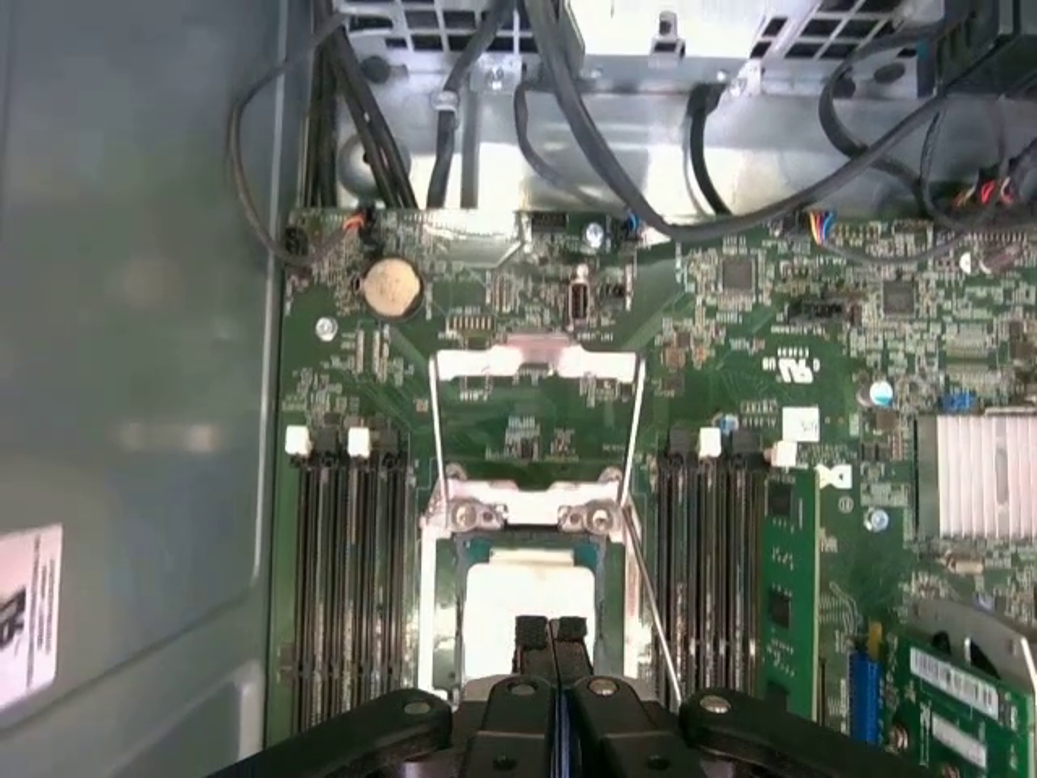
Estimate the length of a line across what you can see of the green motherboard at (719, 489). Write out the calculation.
True size ≈ 25.3 cm
Edge pixels: (278, 468), (1024, 505)
Apparent size = √((1024 − 278)² + (505 − 468)²) = 747 px
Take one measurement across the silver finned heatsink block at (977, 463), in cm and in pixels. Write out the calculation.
True size ≈ 4.1 cm
Edge pixels: (977, 417), (977, 538)
Apparent size = 538 − 417 = 121 px
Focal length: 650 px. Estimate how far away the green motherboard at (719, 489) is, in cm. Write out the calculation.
Distance = focal length × true size ÷ apparent size = 650 × 25.3 ÷ 747 = 22.0 cm
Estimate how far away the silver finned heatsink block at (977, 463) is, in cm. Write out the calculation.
Distance = focal length × true size ÷ apparent size = 650 × 4.1 ÷ 121 = 22.0 cm
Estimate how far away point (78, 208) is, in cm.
12.2
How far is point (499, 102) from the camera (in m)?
0.25
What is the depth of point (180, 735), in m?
0.17
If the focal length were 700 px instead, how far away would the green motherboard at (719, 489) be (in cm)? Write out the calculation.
Distance = focal length × true size ÷ apparent size = 700 × 25.3 ÷ 747 = 23.7 cm
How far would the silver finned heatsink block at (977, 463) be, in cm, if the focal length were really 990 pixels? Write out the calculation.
Distance = focal length × true size ÷ apparent size = 990 × 4.1 ÷ 121 = 33.5 cm
